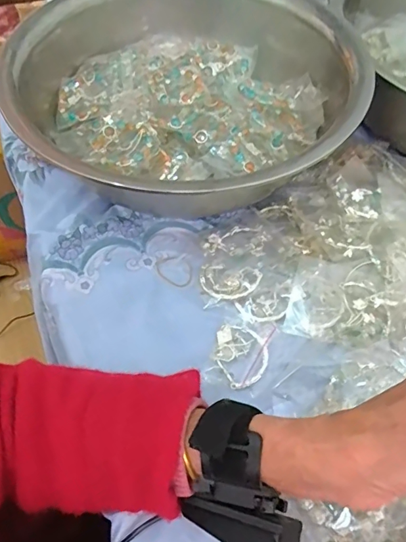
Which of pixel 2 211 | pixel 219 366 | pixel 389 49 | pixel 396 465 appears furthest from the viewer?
pixel 2 211

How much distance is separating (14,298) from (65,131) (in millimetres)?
885

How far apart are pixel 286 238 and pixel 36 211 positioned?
0.814 ft

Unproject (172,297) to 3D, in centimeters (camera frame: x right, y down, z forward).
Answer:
(-2.8, 2.4, 39.4)

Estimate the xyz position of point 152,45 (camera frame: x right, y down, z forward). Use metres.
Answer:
(-0.060, -0.265, 0.531)

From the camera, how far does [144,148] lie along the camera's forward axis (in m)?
0.43

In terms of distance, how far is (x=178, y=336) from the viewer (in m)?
0.37

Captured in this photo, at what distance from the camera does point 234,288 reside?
39.3cm

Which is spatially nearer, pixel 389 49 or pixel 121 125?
pixel 121 125

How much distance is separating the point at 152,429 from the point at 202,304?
15.6 cm

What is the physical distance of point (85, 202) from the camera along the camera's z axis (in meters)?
0.45

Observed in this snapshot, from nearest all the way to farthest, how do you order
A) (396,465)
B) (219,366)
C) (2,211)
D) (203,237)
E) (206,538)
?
(396,465) < (206,538) < (219,366) < (203,237) < (2,211)

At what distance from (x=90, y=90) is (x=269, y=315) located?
30.4 cm

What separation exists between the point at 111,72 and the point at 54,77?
2.82 inches

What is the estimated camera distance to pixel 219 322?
37.7cm

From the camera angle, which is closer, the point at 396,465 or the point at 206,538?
the point at 396,465

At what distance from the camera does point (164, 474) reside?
241 mm

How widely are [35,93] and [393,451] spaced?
465 mm

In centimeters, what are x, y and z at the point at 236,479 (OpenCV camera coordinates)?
(1.8, 11.3, 23.2)

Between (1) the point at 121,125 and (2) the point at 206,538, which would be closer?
(2) the point at 206,538

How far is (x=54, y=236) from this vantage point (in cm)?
41.5

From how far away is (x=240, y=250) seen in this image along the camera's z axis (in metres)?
0.41

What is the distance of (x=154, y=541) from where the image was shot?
0.28 m
